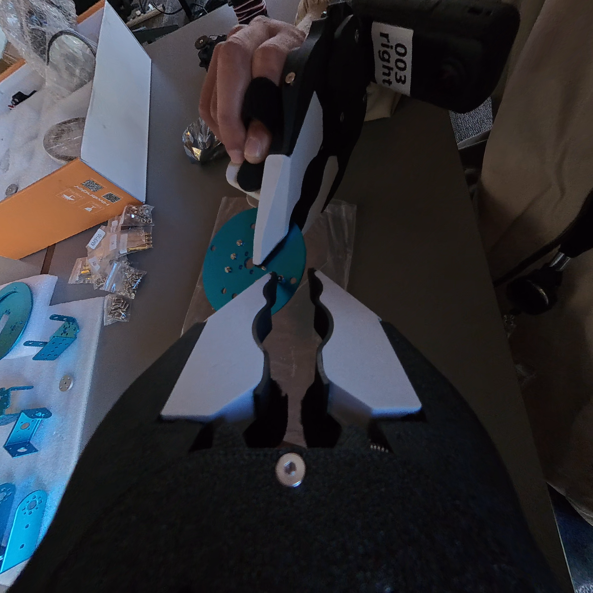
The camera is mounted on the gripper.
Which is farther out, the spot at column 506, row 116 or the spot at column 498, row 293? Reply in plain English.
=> It's the spot at column 498, row 293.
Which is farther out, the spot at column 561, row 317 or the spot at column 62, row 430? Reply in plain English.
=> It's the spot at column 62, row 430.
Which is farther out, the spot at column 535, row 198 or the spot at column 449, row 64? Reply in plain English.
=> It's the spot at column 535, row 198.
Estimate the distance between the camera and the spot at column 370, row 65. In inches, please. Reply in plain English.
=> That's 7 in.
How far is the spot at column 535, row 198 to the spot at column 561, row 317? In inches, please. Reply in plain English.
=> Just about 4 in.
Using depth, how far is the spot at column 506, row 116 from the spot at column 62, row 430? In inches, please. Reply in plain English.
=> About 21 in, straight-line.
